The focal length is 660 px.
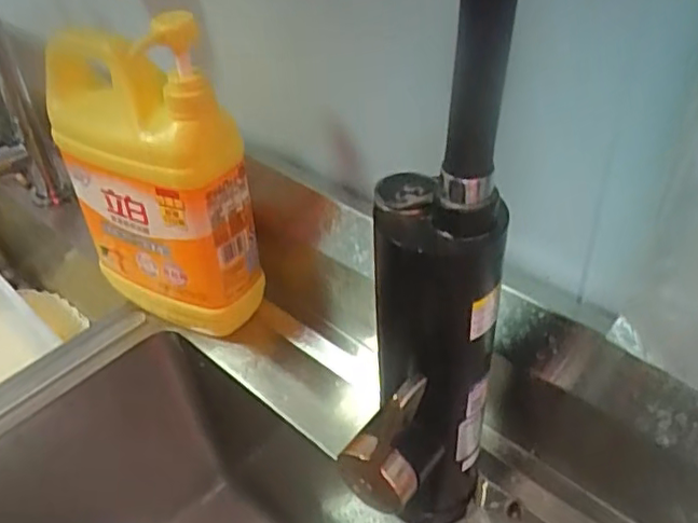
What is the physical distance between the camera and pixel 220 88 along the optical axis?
1.814 feet

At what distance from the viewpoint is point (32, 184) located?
695 millimetres

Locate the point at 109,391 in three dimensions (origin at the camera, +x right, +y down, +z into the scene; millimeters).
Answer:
(-196, 107, 534)

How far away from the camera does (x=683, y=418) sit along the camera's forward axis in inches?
13.07

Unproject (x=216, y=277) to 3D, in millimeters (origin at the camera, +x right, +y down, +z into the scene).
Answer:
(-97, 12, 484)

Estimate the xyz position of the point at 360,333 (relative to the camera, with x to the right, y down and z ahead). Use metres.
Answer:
(0.009, 0.056, 0.504)

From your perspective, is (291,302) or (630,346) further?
(291,302)

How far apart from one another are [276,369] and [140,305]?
129 millimetres

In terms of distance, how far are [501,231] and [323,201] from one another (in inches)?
8.16

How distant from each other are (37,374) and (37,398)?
25 millimetres

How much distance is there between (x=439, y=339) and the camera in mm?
313

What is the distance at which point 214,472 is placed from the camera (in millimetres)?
672

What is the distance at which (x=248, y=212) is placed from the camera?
1.612ft

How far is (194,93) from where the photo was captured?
1.334ft

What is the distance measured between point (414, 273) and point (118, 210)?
0.274 m

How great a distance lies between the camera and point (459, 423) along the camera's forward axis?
1.125 ft

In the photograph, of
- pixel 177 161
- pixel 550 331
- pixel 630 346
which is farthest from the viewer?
pixel 177 161

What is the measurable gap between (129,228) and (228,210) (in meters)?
0.078

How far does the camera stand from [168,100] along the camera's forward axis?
41.7cm

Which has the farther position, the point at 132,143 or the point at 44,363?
the point at 44,363

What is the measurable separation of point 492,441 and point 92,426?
0.338 metres

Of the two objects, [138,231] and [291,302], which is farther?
[291,302]

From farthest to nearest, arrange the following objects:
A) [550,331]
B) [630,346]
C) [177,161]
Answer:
[177,161]
[550,331]
[630,346]
